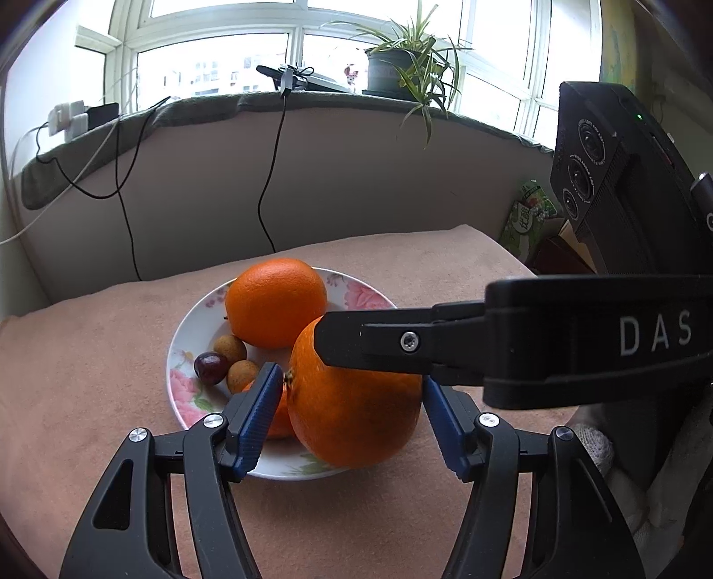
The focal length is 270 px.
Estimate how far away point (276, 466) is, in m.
0.12
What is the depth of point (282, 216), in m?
0.42
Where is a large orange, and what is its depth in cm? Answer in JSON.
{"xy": [273, 300], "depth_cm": 17.3}
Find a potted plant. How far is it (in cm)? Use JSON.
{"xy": [419, 73], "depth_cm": 30.2}
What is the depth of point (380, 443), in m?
0.09
